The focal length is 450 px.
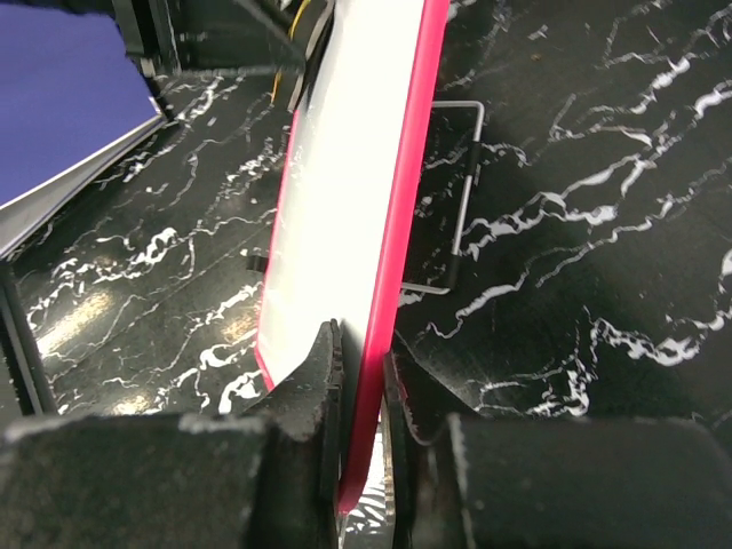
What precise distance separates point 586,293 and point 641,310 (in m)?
0.037

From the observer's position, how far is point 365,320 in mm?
123

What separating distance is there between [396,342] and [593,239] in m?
0.257

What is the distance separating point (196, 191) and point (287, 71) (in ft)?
0.643

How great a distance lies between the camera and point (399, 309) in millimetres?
362

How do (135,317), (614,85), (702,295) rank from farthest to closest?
(135,317)
(614,85)
(702,295)

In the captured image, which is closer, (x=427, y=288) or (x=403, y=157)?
(x=403, y=157)

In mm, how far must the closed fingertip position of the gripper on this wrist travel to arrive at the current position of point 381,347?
30

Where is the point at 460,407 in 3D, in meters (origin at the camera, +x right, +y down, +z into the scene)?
(0.016, 0.024, 0.082)

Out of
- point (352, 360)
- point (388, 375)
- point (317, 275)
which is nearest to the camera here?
point (388, 375)

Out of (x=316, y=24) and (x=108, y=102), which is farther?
(x=108, y=102)

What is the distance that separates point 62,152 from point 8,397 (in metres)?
0.263

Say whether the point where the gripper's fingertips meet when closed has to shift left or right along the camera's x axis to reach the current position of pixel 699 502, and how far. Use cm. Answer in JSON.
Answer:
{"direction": "right", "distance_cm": 2.4}

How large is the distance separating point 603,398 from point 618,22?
0.943ft

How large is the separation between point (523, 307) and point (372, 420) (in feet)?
0.804

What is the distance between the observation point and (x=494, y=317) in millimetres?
340

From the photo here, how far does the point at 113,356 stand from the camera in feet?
1.444

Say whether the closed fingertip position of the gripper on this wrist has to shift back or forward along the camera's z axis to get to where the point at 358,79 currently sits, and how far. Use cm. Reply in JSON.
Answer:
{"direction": "forward", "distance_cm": 2.8}

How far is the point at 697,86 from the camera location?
0.322m

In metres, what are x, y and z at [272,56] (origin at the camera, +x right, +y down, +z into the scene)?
(-0.062, -0.141, 0.281)

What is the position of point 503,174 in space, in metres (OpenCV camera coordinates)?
(0.105, -0.083, 0.353)

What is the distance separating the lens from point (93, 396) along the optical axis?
0.440 meters

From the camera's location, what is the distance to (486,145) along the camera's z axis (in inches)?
14.22

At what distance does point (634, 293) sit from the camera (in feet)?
1.030

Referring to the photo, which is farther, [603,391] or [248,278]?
[248,278]

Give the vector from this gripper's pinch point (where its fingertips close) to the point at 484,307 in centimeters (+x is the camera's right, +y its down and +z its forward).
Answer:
(8.9, 0.2, 19.4)

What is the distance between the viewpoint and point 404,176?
12.0 centimetres
